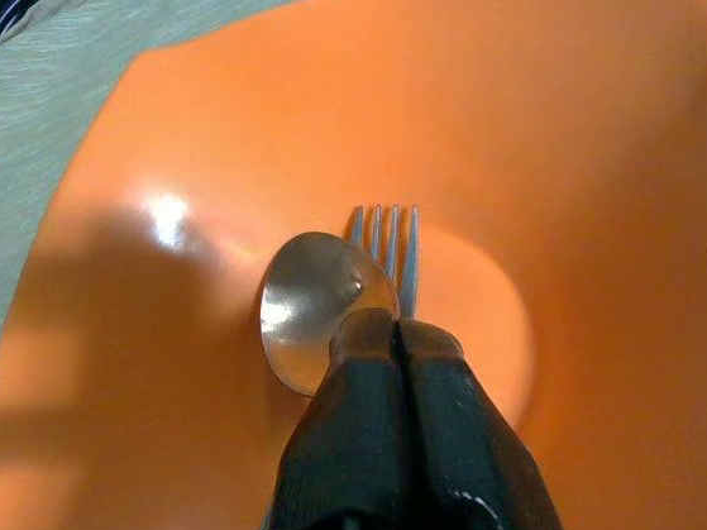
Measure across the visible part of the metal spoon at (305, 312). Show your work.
Real size ≈ 4.3 cm
Opposite edges: (265, 352), (366, 253)
Size in pixels = √((366 − 265)² + (352 − 253)²) = 141 px
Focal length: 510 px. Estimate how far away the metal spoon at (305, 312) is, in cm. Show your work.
Depth = focal length × real size ÷ size in pixels = 510 × 4.3 ÷ 141 = 15.6 cm
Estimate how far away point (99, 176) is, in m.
0.151
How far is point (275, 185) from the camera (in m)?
0.161
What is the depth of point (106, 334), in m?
0.144
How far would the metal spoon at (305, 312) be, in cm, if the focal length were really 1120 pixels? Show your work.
Depth = focal length × real size ÷ size in pixels = 1120 × 4.3 ÷ 141 = 34.2 cm
